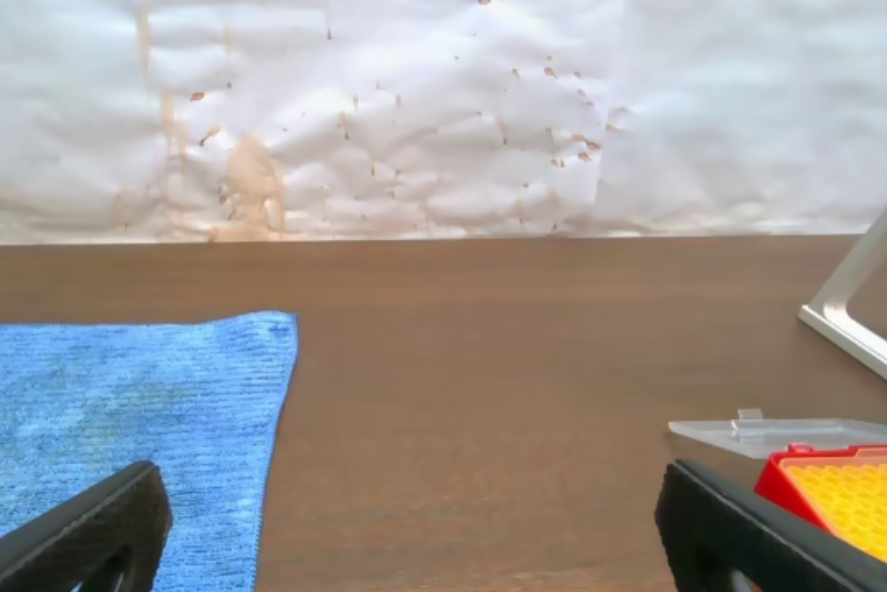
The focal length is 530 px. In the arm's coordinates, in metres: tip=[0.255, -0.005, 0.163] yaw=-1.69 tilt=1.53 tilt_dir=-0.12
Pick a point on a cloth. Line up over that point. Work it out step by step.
Cloth: pixel (84, 430)
Going straight down, the gripper lands: below the picture
Offset right in the picture ≈ -0.213 m
Offset up in the picture ≈ 0.180 m
Picture right, in the arm's axes = (cos(yaw), sin(yaw)) = (cos(-1.69), sin(-1.69)) = (-0.119, -0.993)
Picture up, in the arm's axes = (-sin(yaw), cos(yaw)) = (0.993, -0.119)
Move = offset right · picture right + offset up · picture up = -0.213 · (-0.119, -0.993) + 0.180 · (0.993, -0.119) = (0.204, 0.190) m
Goal = tip + move = (0.255, -0.005) + (0.204, 0.190) = (0.459, 0.185) m
Distance to move = √(0.204² + 0.190²) = 0.279 m
Lined up before the move (within 0.02 m)? 0.279 ≥ 0.02, so no
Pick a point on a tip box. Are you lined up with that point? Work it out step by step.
Tip box: pixel (863, 500)
Going straight down, the gripper lands: below the picture
Offset right in the picture ≈ 0.205 m
Offset up in the picture ≈ 0.110 m
Picture right, in the arm's axes = (cos(yaw), sin(yaw)) = (cos(-1.69), sin(-1.69)) = (-0.119, -0.993)
Picture up, in the arm's axes = (-sin(yaw), cos(yaw)) = (0.993, -0.119)
Move = offset right · picture right + offset up · picture up = 0.205 · (-0.119, -0.993) + 0.110 · (0.993, -0.119) = (0.085, -0.217) m
Goal = tip + move = (0.255, -0.005) + (0.085, -0.217) = (0.340, -0.222) m
Distance to move = √(0.085² + (-0.217)²) = 0.233 m
Lined up (within 0.02 m)? 0.233 ≥ 0.02, so no
